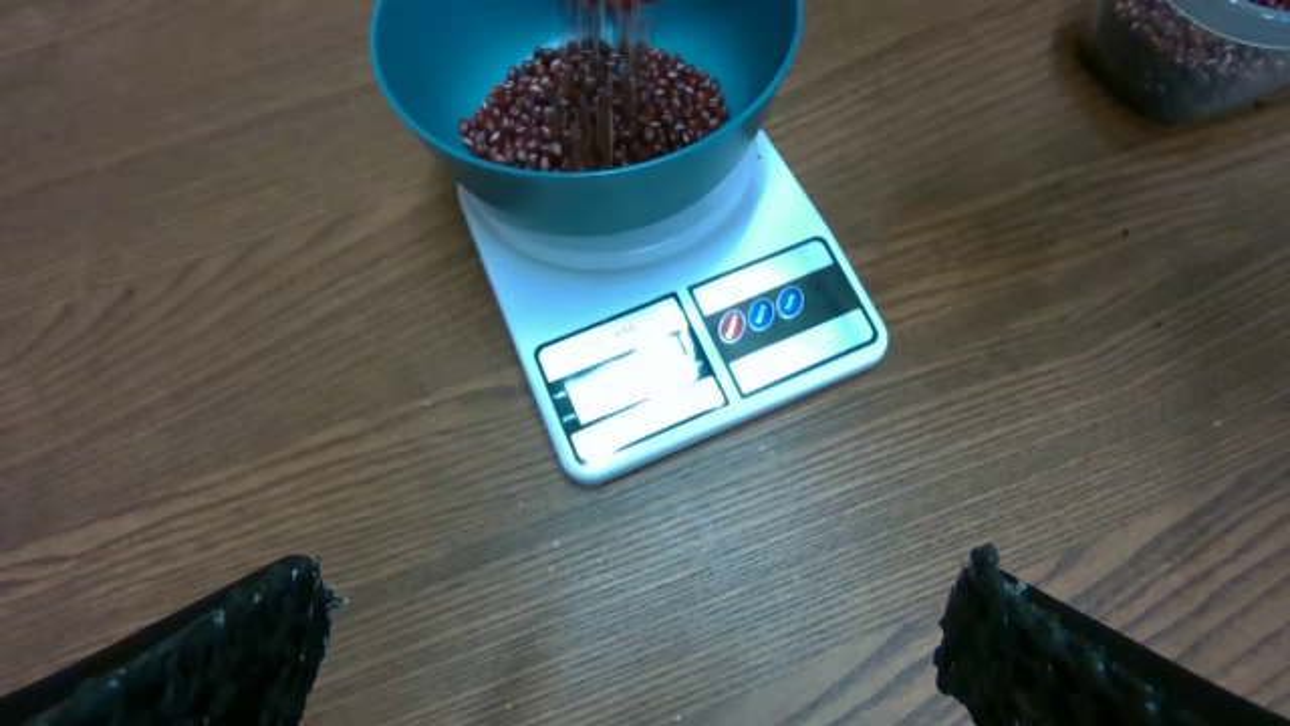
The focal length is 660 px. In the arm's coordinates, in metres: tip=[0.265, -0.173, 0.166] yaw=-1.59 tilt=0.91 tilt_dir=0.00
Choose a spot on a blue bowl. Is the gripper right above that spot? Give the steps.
Blue bowl: at (450, 43)
Going straight down, the gripper lands at: (657, 652)
Offset right in the picture ≈ -0.092 m
Offset up in the picture ≈ 0.245 m
Picture right, in the arm's axes = (cos(yaw), sin(yaw)) = (cos(-1.59), sin(-1.59)) = (-0.019, -1.000)
Picture up, in the arm's axes = (-sin(yaw), cos(yaw)) = (1.000, -0.019)
Move = offset right · picture right + offset up · picture up = -0.092 · (-0.019, -1.000) + 0.245 · (1.000, -0.019) = (0.247, 0.087) m
New position = tip + move = (0.265, -0.173) + (0.247, 0.087) = (0.512, -0.086) m
Length of the move = √(0.247² + 0.087²) = 0.262 m
Lined up (within 0.02 m)? 0.262 ≥ 0.02, so no
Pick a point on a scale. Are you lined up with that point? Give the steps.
Scale: at (682, 331)
Going straight down, the gripper lands at: (657, 652)
Offset right in the picture ≈ 0.011 m
Offset up in the picture ≈ 0.127 m
Picture right, in the arm's axes = (cos(yaw), sin(yaw)) = (cos(-1.59), sin(-1.59)) = (-0.019, -1.000)
Picture up, in the arm's axes = (-sin(yaw), cos(yaw)) = (1.000, -0.019)
Move = offset right · picture right + offset up · picture up = 0.011 · (-0.019, -1.000) + 0.127 · (1.000, -0.019) = (0.127, -0.013) m
New position = tip + move = (0.265, -0.173) + (0.127, -0.013) = (0.392, -0.186) m
Length of the move = √(0.127² + (-0.013)²) = 0.128 m
Lined up (within 0.02 m)? 0.128 ≥ 0.02, so no
